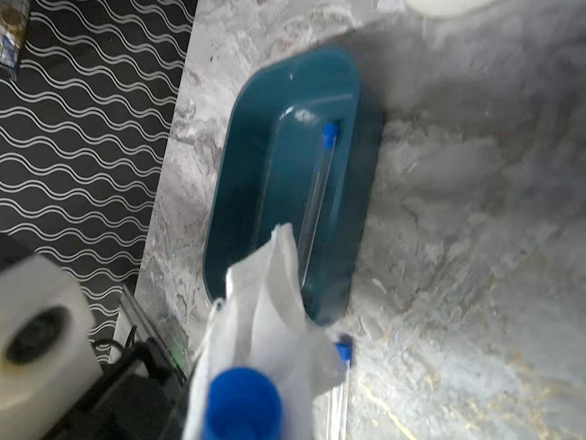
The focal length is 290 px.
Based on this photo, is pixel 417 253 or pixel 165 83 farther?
pixel 165 83

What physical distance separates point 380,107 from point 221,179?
0.175 meters

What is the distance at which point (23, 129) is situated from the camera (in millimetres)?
452

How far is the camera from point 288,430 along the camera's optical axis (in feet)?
0.226

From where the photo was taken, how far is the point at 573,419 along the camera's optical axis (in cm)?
19.0

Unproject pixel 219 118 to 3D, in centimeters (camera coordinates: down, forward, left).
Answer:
(-16.0, 46.4, 12.5)

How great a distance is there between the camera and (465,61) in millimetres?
242

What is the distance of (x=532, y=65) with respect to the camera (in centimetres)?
21.7

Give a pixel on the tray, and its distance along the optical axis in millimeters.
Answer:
[243, 176], 344 millimeters

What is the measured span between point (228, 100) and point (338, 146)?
242mm

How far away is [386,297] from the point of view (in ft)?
0.849

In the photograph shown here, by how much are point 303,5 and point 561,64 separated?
0.896ft

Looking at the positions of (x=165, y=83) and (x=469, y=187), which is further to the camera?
(x=165, y=83)

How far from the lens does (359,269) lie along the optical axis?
0.907 feet

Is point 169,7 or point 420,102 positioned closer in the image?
point 420,102

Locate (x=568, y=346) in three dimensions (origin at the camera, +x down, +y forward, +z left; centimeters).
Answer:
(6.4, 19.4, -14.8)

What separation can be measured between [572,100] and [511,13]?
0.240ft

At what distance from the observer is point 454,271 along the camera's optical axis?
0.231 m
